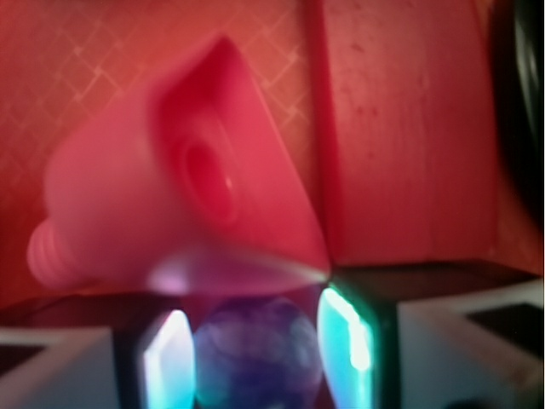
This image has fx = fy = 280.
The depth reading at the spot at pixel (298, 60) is 0.058 m.
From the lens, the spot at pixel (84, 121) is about 0.060 m away.
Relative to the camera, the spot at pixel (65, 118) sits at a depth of 0.060 m.
